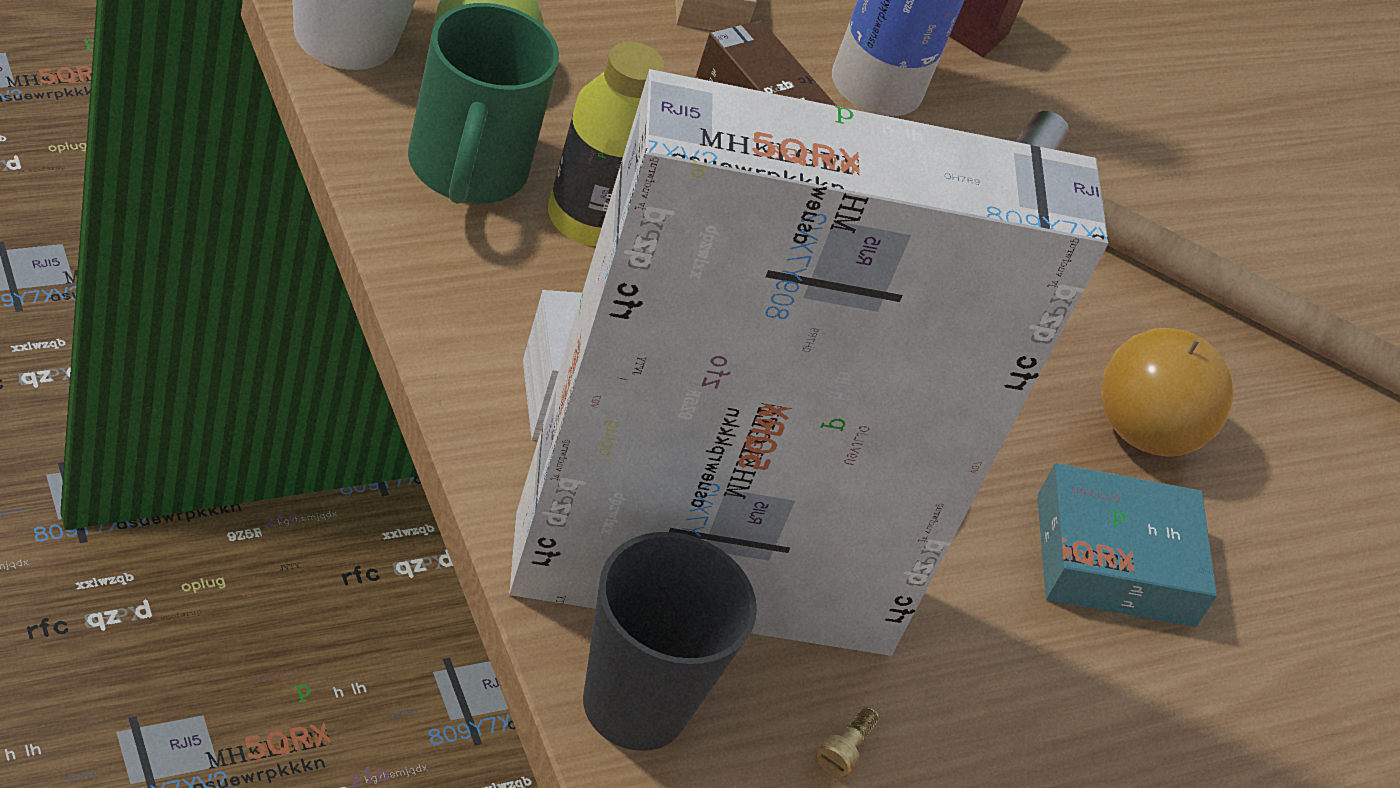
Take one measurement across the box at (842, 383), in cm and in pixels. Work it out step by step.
True span ≈ 20.1 cm
Endpoints: (571, 330), (1015, 418)
Apparent span = sqrt((1015 - 571)^2 + (418 - 330)^2) = 453 px
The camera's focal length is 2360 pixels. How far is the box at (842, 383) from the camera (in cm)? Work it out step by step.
Depth = focal length * true span / apparent span = 2360 * 20.1 / 453 = 104.7 cm
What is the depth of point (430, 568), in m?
2.260
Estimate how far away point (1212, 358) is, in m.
1.293
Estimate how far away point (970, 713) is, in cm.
117.5
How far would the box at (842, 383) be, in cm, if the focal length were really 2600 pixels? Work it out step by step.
Depth = focal length * true span / apparent span = 2600 * 20.1 / 453 = 115.4 cm
